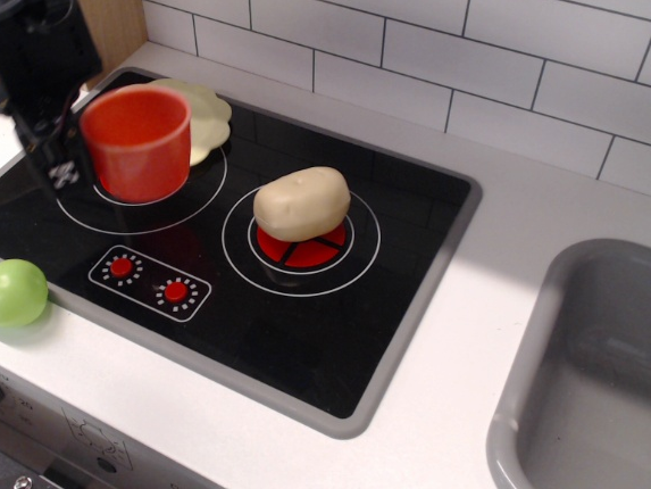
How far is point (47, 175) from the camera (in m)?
0.35
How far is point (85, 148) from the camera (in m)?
0.35
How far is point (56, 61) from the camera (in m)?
0.32
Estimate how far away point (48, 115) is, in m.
0.31
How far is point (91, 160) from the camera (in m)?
0.36
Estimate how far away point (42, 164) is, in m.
0.34
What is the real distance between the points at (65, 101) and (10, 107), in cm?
5.2
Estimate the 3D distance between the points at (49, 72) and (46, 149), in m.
0.04
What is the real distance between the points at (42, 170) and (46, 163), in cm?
0.5
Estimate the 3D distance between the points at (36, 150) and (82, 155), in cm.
2.9
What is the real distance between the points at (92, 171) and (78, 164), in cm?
0.8
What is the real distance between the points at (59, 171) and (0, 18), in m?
0.07
